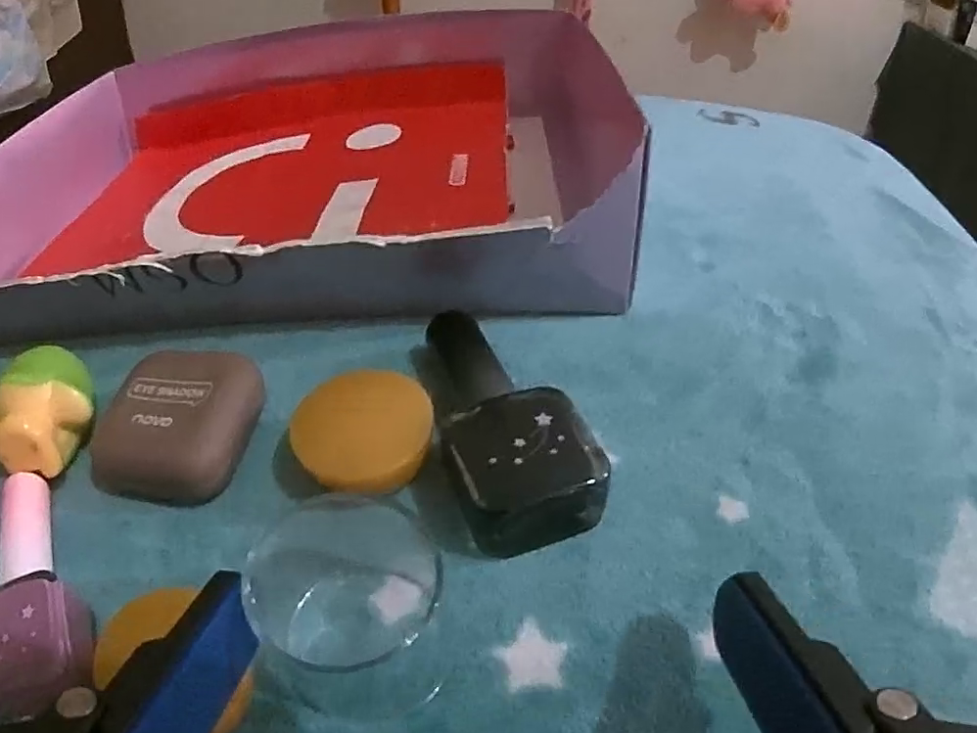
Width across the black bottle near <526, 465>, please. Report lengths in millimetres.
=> About 34 mm.
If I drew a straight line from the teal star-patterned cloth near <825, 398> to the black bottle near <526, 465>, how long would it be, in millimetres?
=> 108 mm
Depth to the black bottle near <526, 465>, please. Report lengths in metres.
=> About 0.135 m from the camera.
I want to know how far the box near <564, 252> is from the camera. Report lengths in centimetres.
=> Depth: 17.5 cm.
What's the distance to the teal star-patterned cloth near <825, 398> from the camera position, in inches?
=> It's 6.7 in away.
